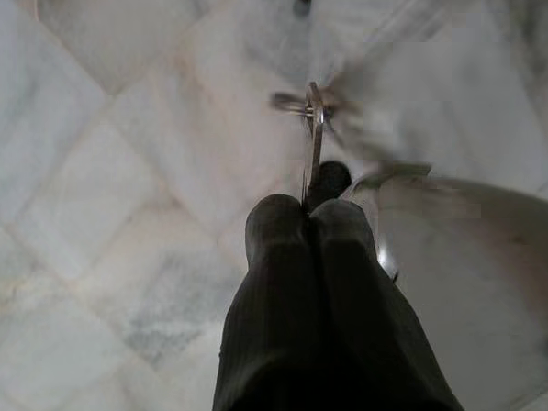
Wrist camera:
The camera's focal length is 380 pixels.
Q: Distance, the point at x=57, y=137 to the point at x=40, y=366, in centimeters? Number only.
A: 41.6
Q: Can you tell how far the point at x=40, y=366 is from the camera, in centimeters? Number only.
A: 67.7
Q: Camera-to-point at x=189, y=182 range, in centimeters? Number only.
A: 62.1
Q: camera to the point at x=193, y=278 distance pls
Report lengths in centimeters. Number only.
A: 64.2
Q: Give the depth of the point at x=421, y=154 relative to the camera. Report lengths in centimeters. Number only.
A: 60.3
